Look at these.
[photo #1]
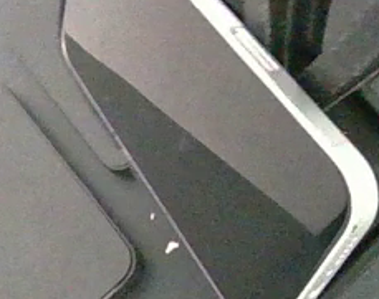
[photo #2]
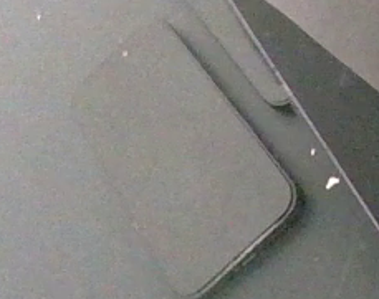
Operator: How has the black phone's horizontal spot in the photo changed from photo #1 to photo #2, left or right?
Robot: Right
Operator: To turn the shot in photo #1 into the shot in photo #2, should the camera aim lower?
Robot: Yes
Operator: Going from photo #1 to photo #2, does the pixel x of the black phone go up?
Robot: Yes
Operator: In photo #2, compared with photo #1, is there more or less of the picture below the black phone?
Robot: More
